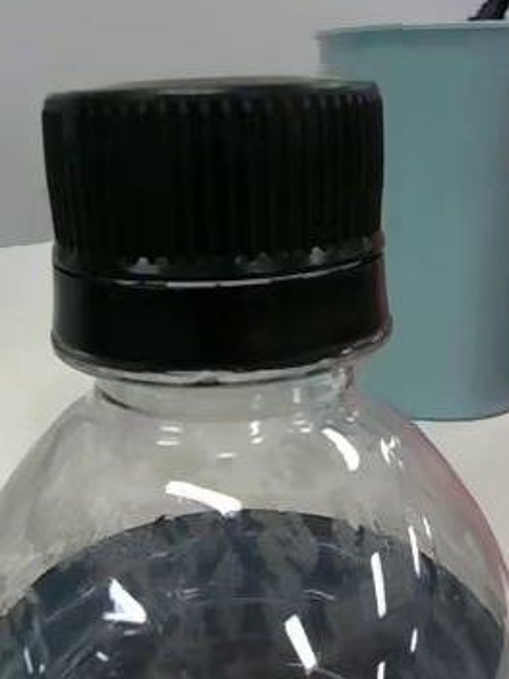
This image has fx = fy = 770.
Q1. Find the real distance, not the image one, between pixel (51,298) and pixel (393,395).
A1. 1.3 ft

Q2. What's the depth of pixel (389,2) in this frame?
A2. 6.5 ft

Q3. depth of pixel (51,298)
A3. 2.5 ft

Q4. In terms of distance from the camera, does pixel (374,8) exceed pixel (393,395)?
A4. yes

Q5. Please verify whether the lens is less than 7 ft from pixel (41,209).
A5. yes

